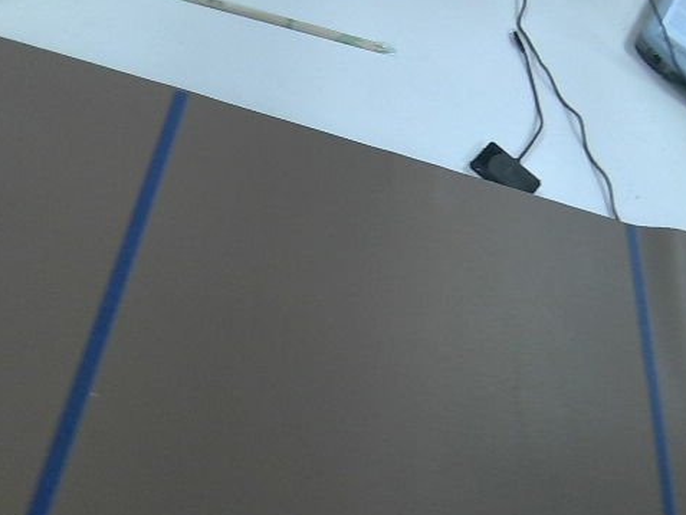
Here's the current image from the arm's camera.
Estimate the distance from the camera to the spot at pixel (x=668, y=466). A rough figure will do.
About 473 mm.
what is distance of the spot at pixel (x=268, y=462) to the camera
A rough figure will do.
About 390 mm.
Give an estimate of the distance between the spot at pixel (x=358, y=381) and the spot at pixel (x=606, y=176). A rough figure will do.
About 473 mm.
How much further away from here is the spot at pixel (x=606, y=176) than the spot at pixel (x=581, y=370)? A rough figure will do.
About 268 mm.
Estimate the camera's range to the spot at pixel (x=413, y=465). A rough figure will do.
About 415 mm.
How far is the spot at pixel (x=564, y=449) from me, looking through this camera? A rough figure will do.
About 453 mm.
